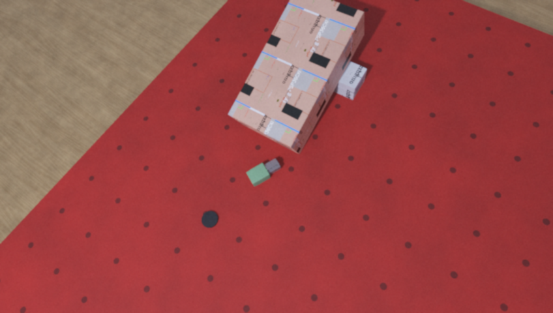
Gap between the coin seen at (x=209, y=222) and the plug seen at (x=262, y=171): 50 mm
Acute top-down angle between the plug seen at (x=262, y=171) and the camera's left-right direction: 30 deg
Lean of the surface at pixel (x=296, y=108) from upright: 75 deg
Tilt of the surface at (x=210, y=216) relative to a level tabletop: 0 deg
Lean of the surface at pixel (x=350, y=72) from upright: 90 deg
